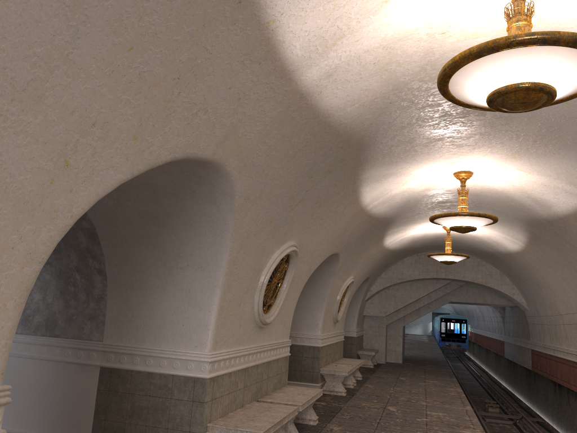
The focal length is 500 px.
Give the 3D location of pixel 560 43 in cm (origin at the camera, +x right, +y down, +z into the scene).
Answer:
(146, -93, 269)

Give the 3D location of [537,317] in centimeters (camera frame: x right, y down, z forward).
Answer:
(748, 302, 1500)

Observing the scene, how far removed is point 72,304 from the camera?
5748 mm

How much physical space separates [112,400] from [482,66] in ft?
15.9

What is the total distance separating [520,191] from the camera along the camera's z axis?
821cm

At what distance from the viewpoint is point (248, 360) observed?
6.39 m

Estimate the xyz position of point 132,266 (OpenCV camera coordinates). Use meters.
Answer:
(-1.72, 0.56, 5.51)

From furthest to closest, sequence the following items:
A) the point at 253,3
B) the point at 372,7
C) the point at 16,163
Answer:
1. the point at 372,7
2. the point at 253,3
3. the point at 16,163

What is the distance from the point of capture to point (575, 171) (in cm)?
647

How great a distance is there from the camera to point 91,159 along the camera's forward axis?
2.85m

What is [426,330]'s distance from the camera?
52341 millimetres

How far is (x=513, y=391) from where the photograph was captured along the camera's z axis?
20059 mm

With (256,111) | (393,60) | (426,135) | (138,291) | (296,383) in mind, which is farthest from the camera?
(296,383)

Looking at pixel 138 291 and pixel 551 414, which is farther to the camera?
pixel 551 414

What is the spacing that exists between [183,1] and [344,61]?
1693mm

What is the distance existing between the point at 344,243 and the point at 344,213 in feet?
5.68

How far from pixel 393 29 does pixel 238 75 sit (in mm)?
1278

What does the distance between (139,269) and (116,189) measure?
1061 millimetres

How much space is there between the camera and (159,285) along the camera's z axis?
5.46 meters

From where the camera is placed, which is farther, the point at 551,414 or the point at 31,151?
the point at 551,414

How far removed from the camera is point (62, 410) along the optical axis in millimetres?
5535

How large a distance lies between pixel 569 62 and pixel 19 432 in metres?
6.30

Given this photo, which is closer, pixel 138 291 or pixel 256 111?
pixel 256 111
